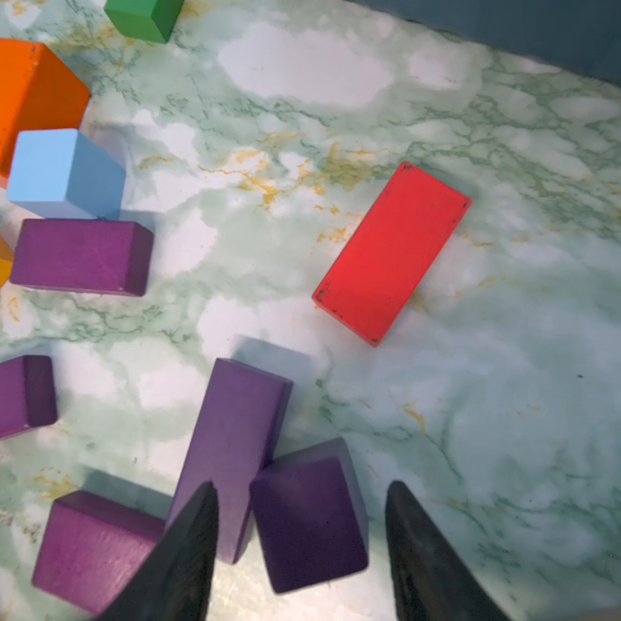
Query: Which way should the long purple bar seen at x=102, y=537 be pushed to move it toward the nearest side edge of the photo, right or left?
Result: left
Query: Of two statements, 'the long purple bar is left of the centre' and 'the long purple bar is right of the centre', which is false, the second or the first?
Result: the second
Query: If you slide a card upward over the picture from the bottom, which of the long purple bar or the purple brick seen at x=71, y=255 disappears later?
Result: the purple brick
